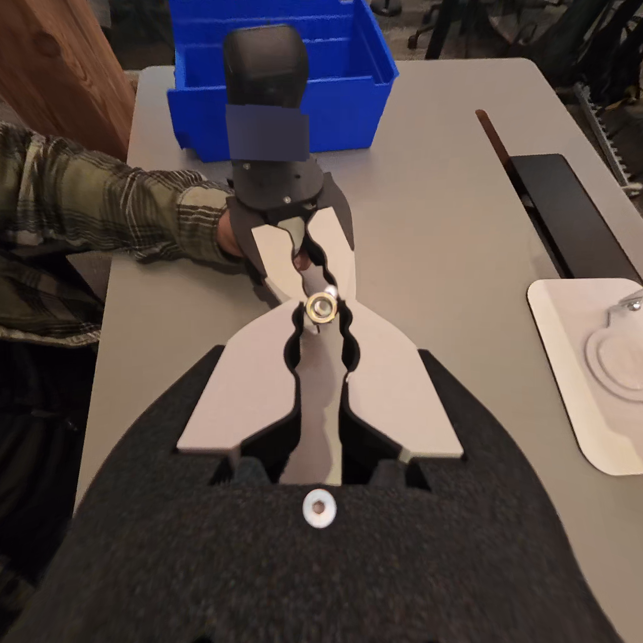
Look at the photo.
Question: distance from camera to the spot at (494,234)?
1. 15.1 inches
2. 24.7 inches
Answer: 1. 15.1 inches

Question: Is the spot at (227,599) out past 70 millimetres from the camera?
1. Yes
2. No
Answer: 2. No

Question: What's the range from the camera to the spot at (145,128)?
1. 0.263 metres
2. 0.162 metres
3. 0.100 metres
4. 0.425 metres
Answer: 4. 0.425 metres

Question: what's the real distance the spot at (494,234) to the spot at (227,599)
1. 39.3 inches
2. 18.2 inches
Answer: 2. 18.2 inches

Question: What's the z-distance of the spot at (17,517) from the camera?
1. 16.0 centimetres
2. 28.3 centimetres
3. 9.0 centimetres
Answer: 2. 28.3 centimetres

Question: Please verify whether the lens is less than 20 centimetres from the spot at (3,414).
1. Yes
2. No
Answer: 2. No

